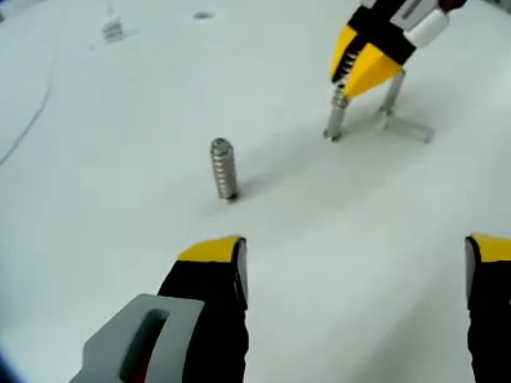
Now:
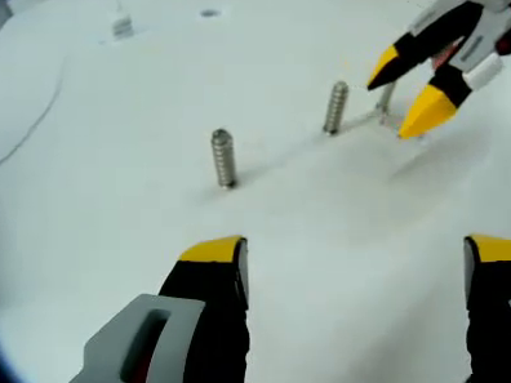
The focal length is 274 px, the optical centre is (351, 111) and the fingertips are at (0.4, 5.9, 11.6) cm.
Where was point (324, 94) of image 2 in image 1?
[325, 99]
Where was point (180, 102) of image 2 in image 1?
[174, 109]
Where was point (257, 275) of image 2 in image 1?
[256, 276]
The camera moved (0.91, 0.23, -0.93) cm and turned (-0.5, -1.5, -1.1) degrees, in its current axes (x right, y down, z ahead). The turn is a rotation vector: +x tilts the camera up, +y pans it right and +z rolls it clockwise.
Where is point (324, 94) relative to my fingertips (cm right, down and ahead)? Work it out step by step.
Match in image 1: (325, 99)
Lens distortion: small
Without the rotation = (325, 99) rotated by (0.5, 1.5, 1.1) degrees = (332, 96)
Shift in x = 332 - 324 = 8 px, too small to triangulate
Estimated depth ~ 32.2 cm
Right of the camera = (x - centre x) * depth / focal length = (324 - 351) * 32.2 / 274 = -3.2 cm
Down from the camera = (y - centre y) * depth / focal length = (94 - 111) * 32.2 / 274 = -2.0 cm
From the fingertips = (right, down, depth) - fingertips = (-3.2, -2.0, 32.2) - (0.4, 5.9, 11.6) = (-3.6, -7.9, 20.6) cm
Between the fingers? no
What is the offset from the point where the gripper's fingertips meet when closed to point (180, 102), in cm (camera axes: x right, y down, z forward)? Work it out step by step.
Match in image 1: (174, 109)
Lens distortion: too large to triangulate
Estimated depth ~ 25.5 cm
Right of the camera ~ -18.6 cm
Down from the camera ~ -1.0 cm
From the fingertips = (right, down, depth) - fingertips = (-18.6, -1.0, 25.5) - (0.4, 5.9, 11.6) = (-19.0, -6.9, 13.9) cm
Between the fingers? no
